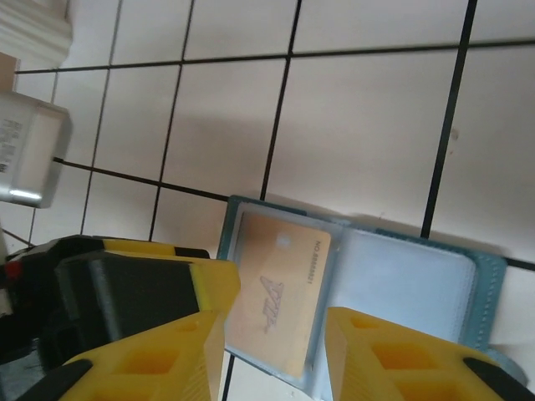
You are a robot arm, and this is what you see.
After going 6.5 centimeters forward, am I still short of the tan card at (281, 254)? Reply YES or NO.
YES
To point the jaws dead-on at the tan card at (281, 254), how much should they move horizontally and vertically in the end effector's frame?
right: 0.6 centimeters, down: 4.1 centimeters
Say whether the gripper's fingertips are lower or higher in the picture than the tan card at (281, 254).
lower
